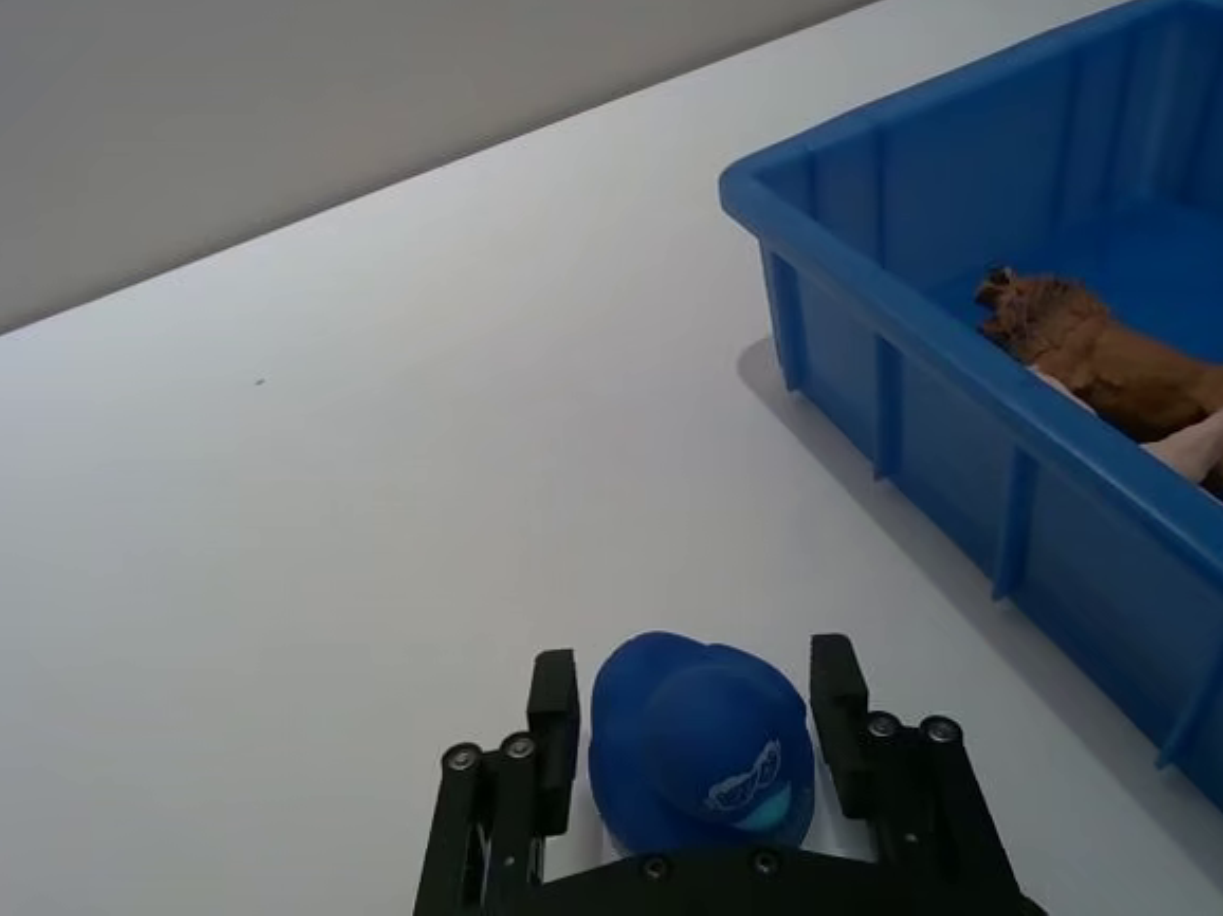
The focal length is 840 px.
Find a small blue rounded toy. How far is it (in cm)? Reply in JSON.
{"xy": [699, 747], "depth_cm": 14.8}
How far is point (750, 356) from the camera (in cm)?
27.4
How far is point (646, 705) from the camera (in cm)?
15.9
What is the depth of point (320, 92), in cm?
40.2
